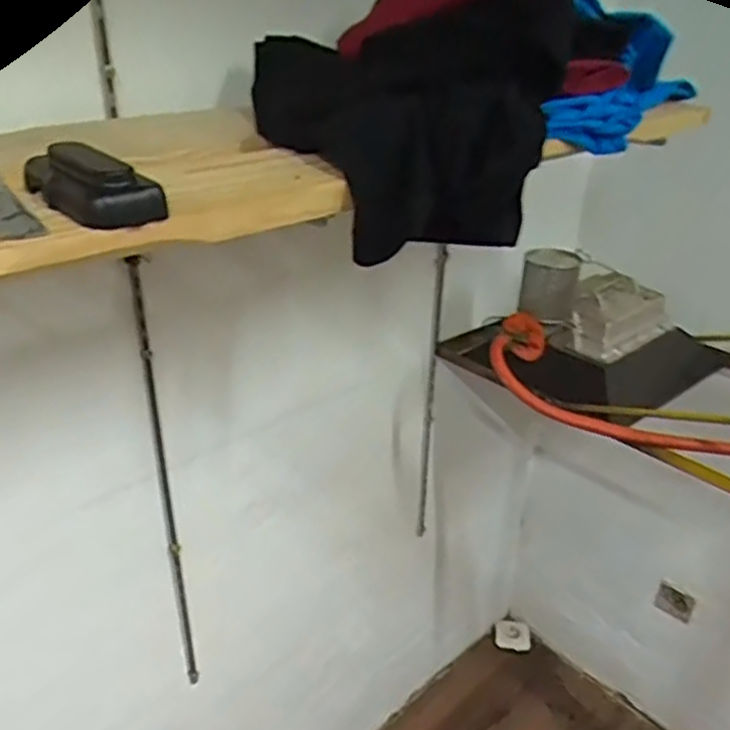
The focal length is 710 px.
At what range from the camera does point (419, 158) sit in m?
0.502

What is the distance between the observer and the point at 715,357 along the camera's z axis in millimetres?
1214

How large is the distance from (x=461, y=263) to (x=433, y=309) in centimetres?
10.7

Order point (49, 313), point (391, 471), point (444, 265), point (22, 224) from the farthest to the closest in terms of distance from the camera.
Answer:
point (391, 471) → point (444, 265) → point (49, 313) → point (22, 224)

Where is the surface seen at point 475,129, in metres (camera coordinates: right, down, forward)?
(0.078, -0.166, 0.502)

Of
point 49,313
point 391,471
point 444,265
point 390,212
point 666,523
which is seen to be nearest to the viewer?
point 390,212

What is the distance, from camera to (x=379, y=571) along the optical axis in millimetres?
1339

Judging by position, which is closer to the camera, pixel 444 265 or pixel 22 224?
pixel 22 224

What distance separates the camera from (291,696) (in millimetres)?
1238

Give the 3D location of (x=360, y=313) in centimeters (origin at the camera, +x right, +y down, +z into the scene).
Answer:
(-0.7, -7.7, 106.2)

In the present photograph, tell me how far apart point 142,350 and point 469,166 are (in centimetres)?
47.0

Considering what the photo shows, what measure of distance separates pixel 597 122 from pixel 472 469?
3.049ft

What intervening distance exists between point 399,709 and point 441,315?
0.956 m

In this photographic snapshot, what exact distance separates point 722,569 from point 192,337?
3.717ft

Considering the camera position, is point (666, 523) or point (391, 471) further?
point (666, 523)

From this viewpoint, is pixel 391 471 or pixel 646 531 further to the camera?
pixel 646 531

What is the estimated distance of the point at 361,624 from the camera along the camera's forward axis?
4.432 ft

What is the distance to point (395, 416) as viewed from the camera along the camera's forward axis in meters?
1.206

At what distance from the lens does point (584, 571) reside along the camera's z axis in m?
1.589

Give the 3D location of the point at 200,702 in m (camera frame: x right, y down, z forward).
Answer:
(-0.257, 0.527, 1.113)

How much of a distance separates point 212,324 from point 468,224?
1.399 ft

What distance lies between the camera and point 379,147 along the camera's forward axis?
1.687 ft

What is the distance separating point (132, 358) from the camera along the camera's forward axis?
0.817m
